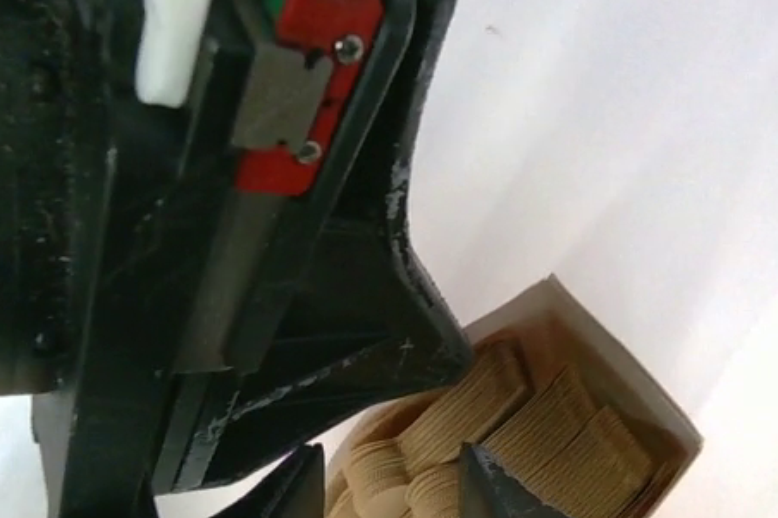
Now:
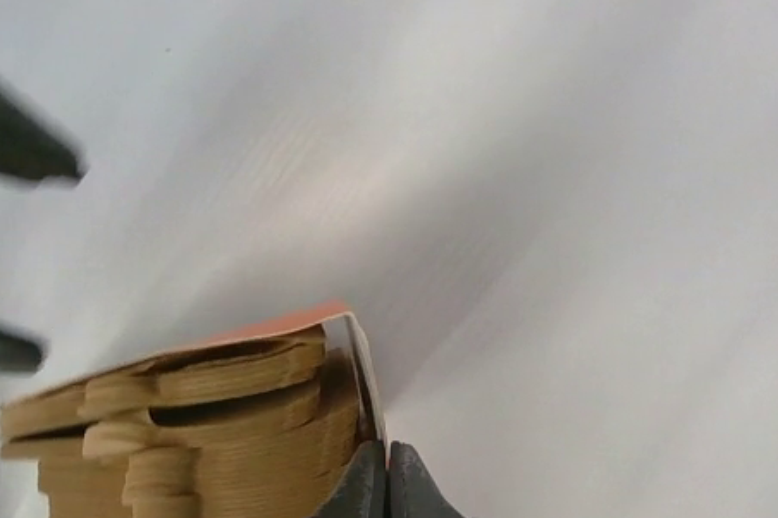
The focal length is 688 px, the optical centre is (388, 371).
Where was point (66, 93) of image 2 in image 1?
hidden
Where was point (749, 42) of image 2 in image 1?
out of view
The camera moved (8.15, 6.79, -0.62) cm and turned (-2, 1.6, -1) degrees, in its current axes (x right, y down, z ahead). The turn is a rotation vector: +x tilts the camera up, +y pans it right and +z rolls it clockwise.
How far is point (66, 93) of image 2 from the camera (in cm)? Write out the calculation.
In image 1: hidden, so can't triangulate
Depth ~ 33.7 cm
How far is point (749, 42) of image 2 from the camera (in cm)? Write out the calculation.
In image 1: out of view, so can't triangulate
Depth ~ 27.7 cm
